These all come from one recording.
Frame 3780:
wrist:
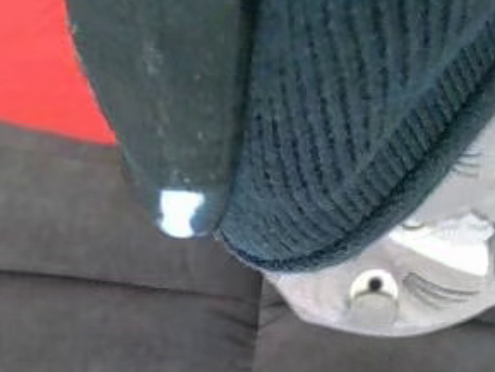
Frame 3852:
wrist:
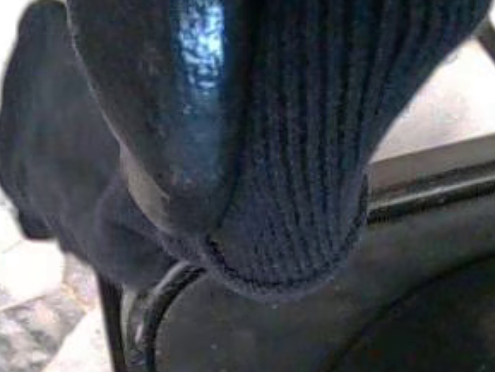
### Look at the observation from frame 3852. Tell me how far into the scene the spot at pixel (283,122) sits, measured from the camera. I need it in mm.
66 mm

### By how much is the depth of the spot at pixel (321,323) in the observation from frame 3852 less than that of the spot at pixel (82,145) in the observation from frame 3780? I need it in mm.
669 mm

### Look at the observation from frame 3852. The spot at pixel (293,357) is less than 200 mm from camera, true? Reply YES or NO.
NO

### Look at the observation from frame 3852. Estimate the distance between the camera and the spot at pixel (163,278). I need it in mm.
293 mm

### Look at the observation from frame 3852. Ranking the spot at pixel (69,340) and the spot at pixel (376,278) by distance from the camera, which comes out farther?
the spot at pixel (69,340)

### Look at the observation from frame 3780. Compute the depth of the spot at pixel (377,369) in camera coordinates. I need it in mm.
1017 mm

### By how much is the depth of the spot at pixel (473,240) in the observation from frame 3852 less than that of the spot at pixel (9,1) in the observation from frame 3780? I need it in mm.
421 mm

